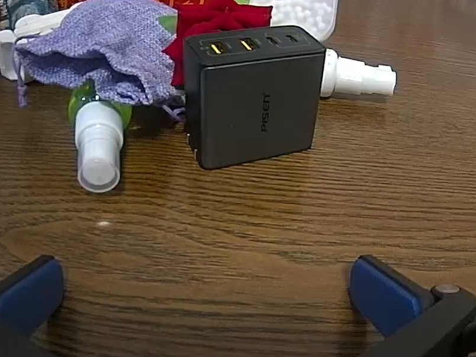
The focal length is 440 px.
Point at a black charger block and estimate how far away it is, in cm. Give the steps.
Location: (256, 103)
Opposite edges: (185, 101), (320, 93)
Apparent size = √((320 − 185)² + (101 − 93)²) = 135 px
Actual size ≈ 6.0 cm
Depth = focal length × actual size ÷ apparent size = 440 × 6.0 ÷ 135 = 19.6 cm
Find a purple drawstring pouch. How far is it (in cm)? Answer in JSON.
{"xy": [104, 50], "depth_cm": 19.8}
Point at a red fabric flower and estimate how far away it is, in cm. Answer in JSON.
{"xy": [220, 22], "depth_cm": 20.8}
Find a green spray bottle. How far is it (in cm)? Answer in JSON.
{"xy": [98, 138], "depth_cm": 17.9}
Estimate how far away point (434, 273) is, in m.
0.152
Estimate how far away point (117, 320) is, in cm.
13.9
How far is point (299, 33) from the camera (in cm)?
19.3
